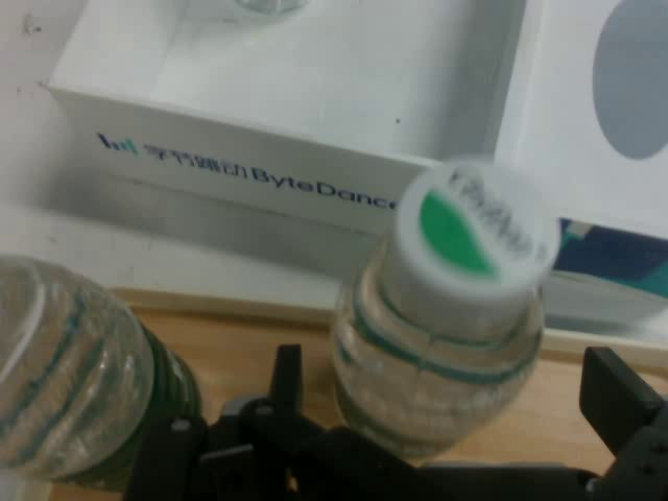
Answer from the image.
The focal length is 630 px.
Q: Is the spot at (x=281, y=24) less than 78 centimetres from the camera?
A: yes
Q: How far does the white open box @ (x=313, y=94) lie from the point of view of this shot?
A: 35.2 centimetres
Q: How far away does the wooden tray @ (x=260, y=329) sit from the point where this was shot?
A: 30.7 centimetres
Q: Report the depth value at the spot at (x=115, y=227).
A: 32.9 centimetres
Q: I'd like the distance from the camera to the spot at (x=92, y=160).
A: 34.2 centimetres
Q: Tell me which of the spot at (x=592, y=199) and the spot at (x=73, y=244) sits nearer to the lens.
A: the spot at (x=592, y=199)
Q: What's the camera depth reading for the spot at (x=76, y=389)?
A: 16.2 centimetres
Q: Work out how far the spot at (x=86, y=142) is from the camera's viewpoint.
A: 31.0 centimetres
